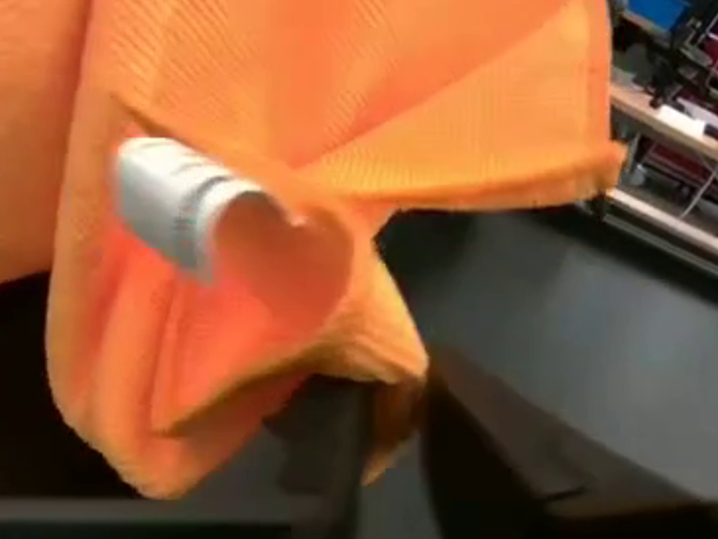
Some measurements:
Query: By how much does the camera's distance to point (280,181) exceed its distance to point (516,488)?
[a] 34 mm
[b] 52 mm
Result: a
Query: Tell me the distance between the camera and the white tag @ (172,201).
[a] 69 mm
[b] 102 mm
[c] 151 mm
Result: b
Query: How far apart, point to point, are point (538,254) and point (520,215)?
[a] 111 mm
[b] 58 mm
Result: b
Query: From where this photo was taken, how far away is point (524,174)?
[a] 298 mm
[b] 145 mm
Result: b
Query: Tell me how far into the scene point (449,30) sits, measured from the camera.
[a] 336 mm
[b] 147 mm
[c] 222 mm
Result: b
